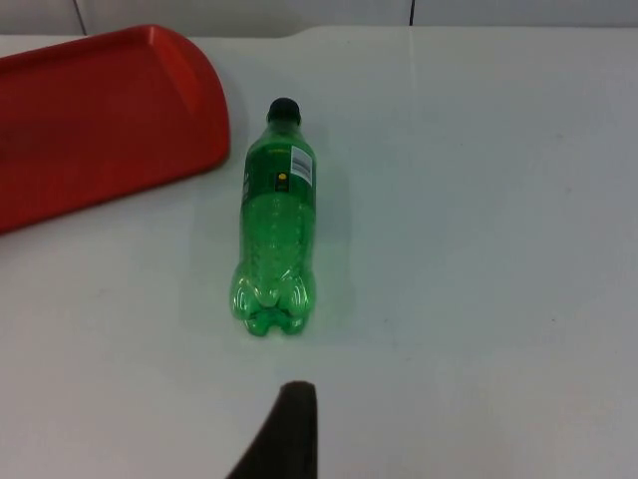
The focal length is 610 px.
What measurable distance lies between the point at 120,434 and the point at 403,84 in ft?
1.480

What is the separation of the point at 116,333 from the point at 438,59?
1.503 ft

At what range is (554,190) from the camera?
0.550 meters

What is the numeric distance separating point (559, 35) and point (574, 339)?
42.1 centimetres

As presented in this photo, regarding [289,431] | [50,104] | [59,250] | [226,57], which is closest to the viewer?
[289,431]

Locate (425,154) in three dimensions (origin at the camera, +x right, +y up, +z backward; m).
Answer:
(0.103, 0.099, -0.584)

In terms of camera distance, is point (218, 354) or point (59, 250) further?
point (59, 250)

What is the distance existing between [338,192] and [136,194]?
0.184m

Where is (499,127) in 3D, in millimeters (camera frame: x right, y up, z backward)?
(181, 129, -608)

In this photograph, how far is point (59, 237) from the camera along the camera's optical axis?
52.2 cm

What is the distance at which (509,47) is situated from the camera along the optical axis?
27.43 inches

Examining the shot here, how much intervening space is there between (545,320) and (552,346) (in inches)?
0.88

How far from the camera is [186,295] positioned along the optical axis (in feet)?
1.578

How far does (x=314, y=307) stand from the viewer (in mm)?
472

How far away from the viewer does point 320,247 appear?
51.0 cm

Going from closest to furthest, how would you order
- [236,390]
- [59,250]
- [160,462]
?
[160,462] → [236,390] → [59,250]

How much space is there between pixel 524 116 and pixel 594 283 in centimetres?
21.1

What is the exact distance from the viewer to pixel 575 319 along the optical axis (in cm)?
46.3

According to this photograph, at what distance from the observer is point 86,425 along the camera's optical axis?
41.4 cm

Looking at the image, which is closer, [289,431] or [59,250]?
[289,431]

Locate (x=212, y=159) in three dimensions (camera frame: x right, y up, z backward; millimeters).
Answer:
(-97, 91, -564)

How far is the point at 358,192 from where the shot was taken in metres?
0.552

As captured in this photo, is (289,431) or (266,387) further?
(266,387)
